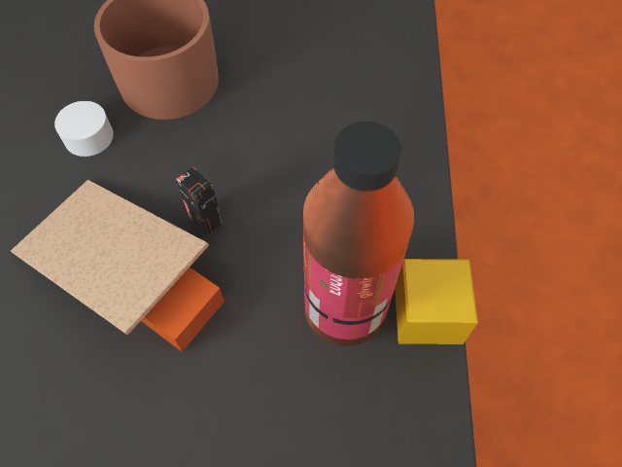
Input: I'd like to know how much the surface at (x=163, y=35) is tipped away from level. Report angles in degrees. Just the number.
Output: 88
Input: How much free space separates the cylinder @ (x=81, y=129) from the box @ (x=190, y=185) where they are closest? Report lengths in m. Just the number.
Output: 0.103
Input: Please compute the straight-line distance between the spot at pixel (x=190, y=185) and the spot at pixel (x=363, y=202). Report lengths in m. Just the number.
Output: 0.176
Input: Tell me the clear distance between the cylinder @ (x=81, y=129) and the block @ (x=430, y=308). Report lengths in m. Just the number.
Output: 0.266
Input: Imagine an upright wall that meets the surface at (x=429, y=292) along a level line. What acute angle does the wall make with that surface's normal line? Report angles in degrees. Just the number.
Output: 0
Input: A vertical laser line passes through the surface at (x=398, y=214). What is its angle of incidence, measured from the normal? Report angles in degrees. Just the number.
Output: 66
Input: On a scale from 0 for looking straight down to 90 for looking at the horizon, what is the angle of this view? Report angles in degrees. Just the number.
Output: 29
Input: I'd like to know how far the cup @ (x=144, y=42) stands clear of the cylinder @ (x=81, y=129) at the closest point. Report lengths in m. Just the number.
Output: 0.023
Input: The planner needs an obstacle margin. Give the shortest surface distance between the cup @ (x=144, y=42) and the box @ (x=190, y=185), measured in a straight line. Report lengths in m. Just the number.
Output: 0.094
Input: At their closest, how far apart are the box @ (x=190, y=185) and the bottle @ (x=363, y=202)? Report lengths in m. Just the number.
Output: 0.088
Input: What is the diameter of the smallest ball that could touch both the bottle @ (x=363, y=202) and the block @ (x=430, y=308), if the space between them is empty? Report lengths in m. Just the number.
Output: 0.007
